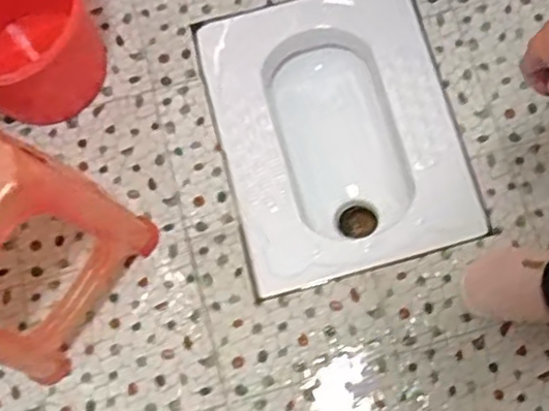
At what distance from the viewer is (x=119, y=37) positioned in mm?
1415

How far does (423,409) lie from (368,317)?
180 millimetres

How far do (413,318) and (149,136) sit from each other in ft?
1.94

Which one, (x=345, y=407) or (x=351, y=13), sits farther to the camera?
(x=351, y=13)

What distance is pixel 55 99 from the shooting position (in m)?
1.37

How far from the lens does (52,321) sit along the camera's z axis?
3.707 ft

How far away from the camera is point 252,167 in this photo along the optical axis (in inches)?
52.17

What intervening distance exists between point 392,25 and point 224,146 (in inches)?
15.63

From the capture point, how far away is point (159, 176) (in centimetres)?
133.4

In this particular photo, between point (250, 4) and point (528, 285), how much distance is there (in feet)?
2.48

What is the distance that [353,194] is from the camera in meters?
1.47

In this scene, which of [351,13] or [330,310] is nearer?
[330,310]

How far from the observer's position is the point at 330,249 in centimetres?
127.1

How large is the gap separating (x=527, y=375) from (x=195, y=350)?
1.872 ft

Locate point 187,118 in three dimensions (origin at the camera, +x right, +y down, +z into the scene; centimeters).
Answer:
(-15.9, -16.4, 136.4)

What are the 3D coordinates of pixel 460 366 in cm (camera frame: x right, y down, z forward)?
(32.1, 27.6, 118.4)

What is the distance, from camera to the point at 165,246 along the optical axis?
1301mm

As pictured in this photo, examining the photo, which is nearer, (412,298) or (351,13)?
(412,298)

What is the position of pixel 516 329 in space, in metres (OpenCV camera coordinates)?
(0.417, 0.214, 1.179)

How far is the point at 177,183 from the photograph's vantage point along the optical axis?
1.33 metres

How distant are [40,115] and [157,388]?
0.56m
